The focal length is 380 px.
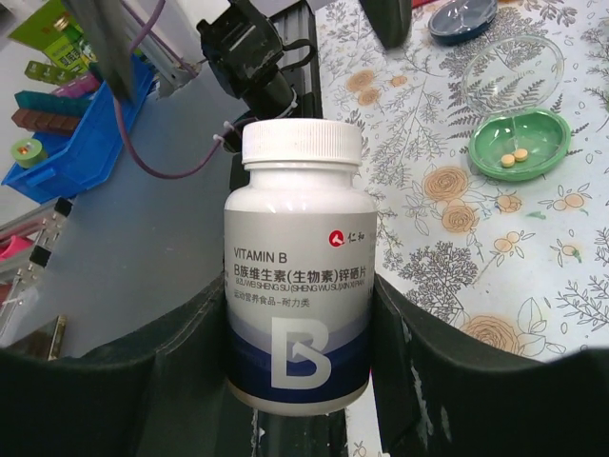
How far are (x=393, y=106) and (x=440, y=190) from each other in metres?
0.141

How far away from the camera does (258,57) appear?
42.1 cm

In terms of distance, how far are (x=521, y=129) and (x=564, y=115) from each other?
0.119 feet

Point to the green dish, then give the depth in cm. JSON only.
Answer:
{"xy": [520, 145], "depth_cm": 31.7}

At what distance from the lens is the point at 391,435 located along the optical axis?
0.106m

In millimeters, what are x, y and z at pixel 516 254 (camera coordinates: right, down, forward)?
(157, 16, 276)

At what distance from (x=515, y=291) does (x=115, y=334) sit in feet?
1.385

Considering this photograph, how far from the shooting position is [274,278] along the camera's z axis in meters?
0.104

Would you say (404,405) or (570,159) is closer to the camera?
(404,405)

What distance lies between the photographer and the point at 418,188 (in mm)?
349

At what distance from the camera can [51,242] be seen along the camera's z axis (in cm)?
65.7

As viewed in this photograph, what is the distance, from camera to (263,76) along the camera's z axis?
1.482ft

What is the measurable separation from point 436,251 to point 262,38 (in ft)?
0.980

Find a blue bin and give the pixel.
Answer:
(67,144)

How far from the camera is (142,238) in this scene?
1.719 feet

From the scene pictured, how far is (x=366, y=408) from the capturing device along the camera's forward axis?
267 millimetres

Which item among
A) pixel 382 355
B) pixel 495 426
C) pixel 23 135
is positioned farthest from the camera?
pixel 23 135

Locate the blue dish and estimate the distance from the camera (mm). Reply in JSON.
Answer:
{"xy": [461, 16], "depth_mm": 433}

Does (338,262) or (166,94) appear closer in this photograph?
(338,262)

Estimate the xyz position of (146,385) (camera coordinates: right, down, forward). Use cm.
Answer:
(-2.7, 2.6, 6.4)
